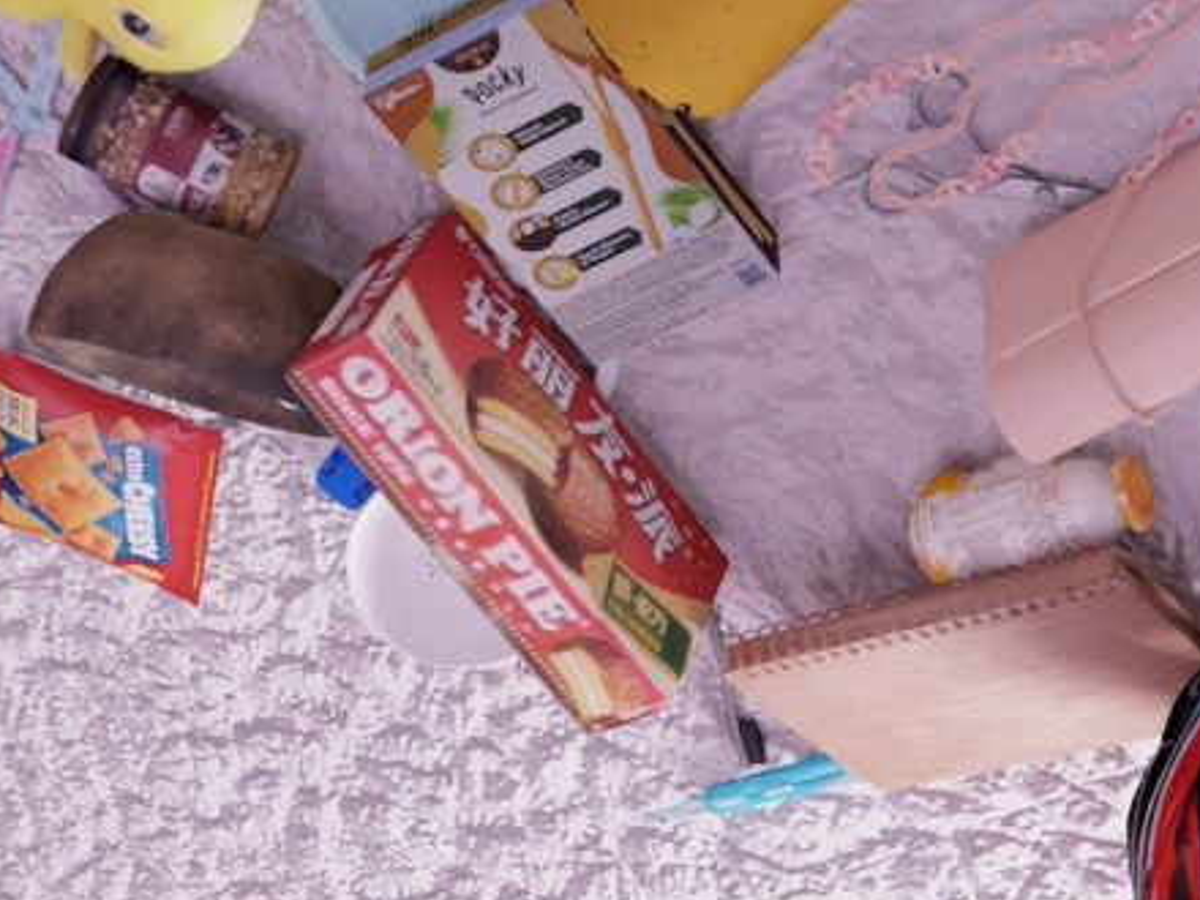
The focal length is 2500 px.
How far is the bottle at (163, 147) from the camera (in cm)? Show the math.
Edge pixels: (71, 105), (279, 204)
Real size ≈ 11.2 cm
Apparent size = √((279 − 71)² + (204 − 105)²) = 230 px
Distance from the camera = focal length × real size / apparent size = 2500 × 11.2 / 230 = 121.7 cm
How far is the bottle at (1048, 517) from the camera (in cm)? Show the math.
Edge pixels: (909, 538), (1150, 479)
Real size ≈ 11.5 cm
Apparent size = √((1150 − 909)² + (538 − 479)²) = 248 px
Distance from the camera = focal length × real size / apparent size = 2500 × 11.5 / 248 = 115.9 cm
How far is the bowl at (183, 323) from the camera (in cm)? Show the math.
Edge pixels: (26, 336), (324, 428)
Real size ≈ 15.2 cm
Apparent size = √((324 − 26)² + (428 − 336)²) = 312 px
Distance from the camera = focal length × real size / apparent size = 2500 × 15.2 / 312 = 121.8 cm
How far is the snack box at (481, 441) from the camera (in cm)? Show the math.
Edge pixels: (349, 282), (686, 673)
Real size ≈ 24.6 cm
Apparent size = √((686 − 349)² + (673 − 282)²) = 516 px
Distance from the camera = focal length × real size / apparent size = 2500 × 24.6 / 516 = 119.2 cm
